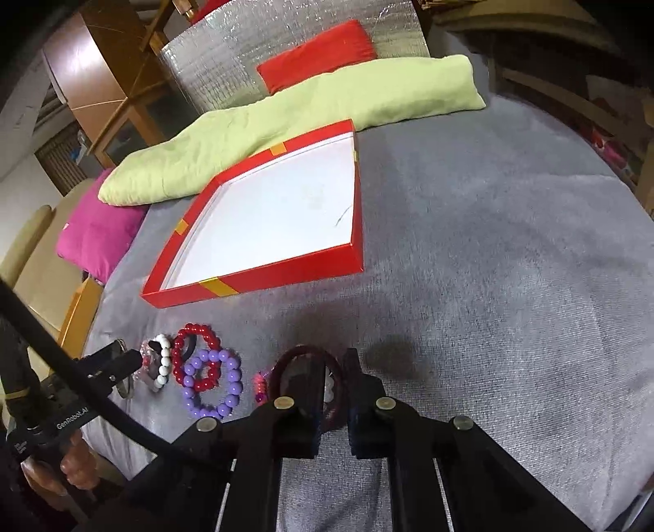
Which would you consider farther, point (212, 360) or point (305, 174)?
point (305, 174)

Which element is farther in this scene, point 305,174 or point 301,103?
point 301,103

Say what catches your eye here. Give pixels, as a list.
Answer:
- small pink beaded band (259, 385)
- dark maroon bangle (285, 360)

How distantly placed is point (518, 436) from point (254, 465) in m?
0.128

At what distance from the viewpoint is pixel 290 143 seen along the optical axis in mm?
344

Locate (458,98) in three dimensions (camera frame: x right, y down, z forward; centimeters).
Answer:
(20.4, -30.7, 28.0)

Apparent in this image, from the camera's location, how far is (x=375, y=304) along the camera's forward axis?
0.163 meters

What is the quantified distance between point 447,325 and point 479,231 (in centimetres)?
8.7

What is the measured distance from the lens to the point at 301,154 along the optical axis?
344 mm

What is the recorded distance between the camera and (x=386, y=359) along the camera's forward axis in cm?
13.8

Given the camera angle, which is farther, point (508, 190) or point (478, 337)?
point (508, 190)

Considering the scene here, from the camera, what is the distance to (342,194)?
0.243 metres

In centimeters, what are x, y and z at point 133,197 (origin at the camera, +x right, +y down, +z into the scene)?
(-48.4, -22.4, 43.9)

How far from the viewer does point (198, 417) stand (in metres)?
0.151

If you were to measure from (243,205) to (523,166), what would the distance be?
0.352 meters

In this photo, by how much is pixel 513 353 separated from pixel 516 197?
0.149 meters

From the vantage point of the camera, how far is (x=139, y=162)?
1.420ft

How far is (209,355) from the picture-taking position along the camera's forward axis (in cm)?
17.0
